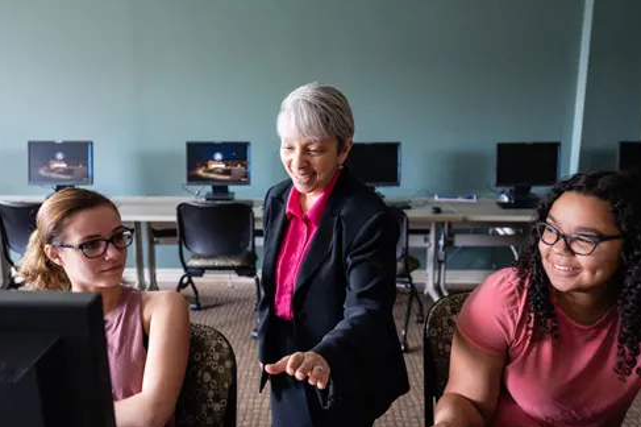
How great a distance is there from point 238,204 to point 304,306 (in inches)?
86.5

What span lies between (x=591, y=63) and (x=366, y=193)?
11.5ft

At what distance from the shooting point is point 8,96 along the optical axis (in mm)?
4414

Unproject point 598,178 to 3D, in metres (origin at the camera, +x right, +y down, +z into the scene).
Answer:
(0.58, -0.07, 1.19)

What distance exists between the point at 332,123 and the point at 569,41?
12.2 ft

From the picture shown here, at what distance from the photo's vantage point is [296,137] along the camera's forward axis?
136cm

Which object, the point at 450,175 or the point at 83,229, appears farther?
the point at 450,175

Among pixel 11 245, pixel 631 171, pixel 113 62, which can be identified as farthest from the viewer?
pixel 113 62

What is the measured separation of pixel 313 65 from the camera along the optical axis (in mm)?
4419

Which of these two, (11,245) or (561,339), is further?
(11,245)

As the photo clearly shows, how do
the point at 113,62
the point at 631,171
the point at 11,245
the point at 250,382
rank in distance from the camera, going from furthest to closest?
the point at 113,62, the point at 11,245, the point at 250,382, the point at 631,171

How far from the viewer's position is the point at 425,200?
14.5ft

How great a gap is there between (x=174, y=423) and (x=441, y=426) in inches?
24.9

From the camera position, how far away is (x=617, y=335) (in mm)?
1213

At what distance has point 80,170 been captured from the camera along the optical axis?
427cm

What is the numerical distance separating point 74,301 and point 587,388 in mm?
1107

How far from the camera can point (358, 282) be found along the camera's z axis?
4.39 ft

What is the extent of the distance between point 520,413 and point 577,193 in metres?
0.51

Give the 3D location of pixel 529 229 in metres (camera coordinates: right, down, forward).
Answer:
(0.49, 0.04, 1.33)

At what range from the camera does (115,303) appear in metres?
1.34

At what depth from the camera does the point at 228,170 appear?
14.1 feet

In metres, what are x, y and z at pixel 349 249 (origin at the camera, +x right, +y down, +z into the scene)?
(0.07, 0.09, 1.36)

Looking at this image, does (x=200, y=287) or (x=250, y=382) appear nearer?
(x=250, y=382)
